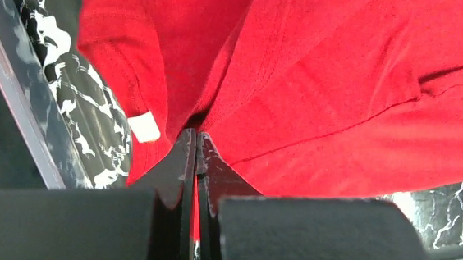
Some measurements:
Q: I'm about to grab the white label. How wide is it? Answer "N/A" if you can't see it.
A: 2.2 centimetres.
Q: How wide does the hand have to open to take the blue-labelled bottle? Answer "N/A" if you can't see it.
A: N/A
